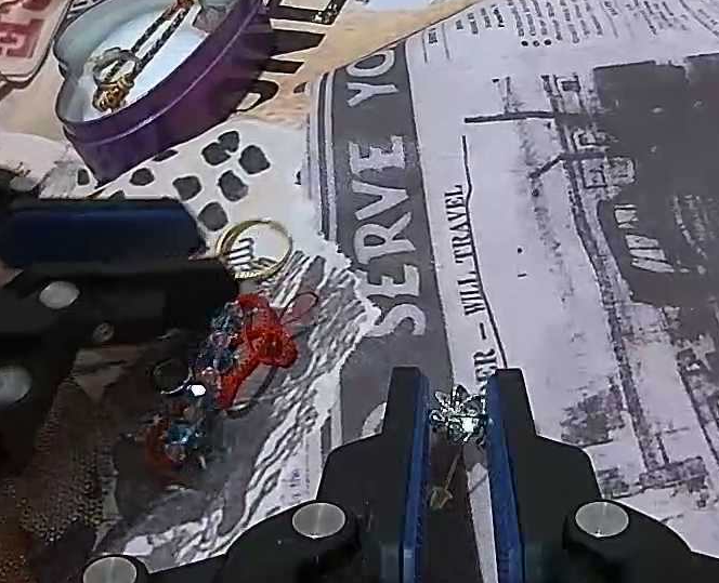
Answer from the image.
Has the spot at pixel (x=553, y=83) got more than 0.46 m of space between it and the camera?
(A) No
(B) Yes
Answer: (A) No
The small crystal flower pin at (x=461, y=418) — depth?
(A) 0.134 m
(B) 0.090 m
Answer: (A) 0.134 m
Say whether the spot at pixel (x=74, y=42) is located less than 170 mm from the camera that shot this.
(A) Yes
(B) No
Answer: (B) No
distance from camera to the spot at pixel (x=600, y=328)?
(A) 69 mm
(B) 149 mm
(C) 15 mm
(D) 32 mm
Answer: (B) 149 mm
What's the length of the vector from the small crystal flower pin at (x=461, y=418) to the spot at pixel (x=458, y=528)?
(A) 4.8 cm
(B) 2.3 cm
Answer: (B) 2.3 cm
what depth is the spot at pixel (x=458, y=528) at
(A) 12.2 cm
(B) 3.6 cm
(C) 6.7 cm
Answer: (A) 12.2 cm
